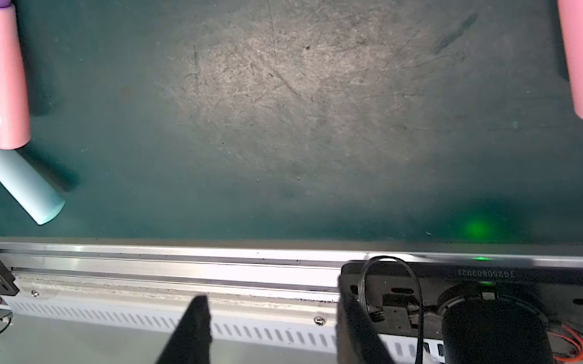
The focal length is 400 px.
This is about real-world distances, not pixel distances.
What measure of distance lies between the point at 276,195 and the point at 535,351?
0.185m

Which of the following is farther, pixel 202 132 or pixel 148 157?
pixel 148 157

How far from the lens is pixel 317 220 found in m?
0.303

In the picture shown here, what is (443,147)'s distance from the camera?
240 mm

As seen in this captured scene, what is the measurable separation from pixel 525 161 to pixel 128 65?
245mm

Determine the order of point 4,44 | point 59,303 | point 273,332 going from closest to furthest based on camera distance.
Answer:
1. point 4,44
2. point 273,332
3. point 59,303

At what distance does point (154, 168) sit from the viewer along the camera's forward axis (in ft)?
1.009

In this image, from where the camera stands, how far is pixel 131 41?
0.238m

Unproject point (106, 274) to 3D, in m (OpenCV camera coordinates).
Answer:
(-0.193, 0.085, 0.427)

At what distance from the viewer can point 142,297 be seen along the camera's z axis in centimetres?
43.1

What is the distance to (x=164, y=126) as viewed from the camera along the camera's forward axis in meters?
0.277

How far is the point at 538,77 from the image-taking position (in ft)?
0.662

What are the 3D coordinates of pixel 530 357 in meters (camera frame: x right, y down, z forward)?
(0.145, 0.096, 0.280)

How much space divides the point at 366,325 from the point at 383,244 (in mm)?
218

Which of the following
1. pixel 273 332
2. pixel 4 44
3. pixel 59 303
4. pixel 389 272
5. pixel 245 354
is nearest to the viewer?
pixel 4 44

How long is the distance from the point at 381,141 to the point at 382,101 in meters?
0.026

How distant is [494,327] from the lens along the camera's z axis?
0.955 ft

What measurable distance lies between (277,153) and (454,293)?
0.152 metres

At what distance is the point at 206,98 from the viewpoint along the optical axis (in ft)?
0.833

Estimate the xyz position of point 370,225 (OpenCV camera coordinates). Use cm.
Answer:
(5.4, 2.5, 29.4)

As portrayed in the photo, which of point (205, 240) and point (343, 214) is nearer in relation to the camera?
point (343, 214)

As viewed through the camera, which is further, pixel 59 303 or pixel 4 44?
pixel 59 303
